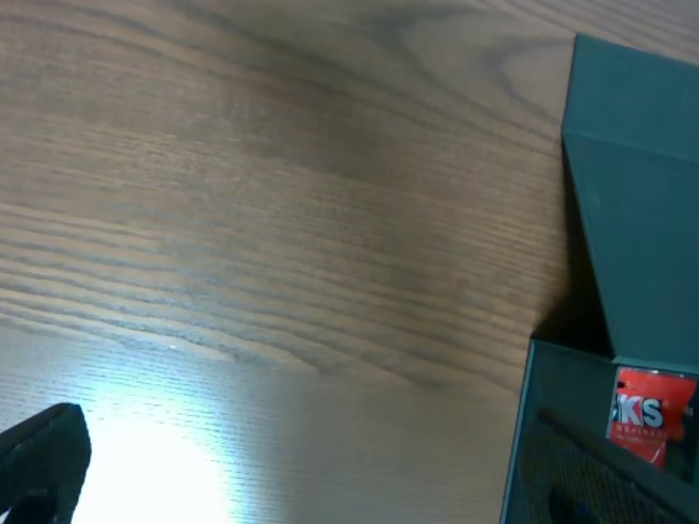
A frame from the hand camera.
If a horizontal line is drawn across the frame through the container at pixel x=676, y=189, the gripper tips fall below it.
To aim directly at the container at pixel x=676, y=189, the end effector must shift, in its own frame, down.
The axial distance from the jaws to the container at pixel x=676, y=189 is 11.3 in.
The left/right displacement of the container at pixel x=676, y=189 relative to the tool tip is 11.6 in to the right.
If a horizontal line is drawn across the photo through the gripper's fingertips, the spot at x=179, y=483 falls below it.
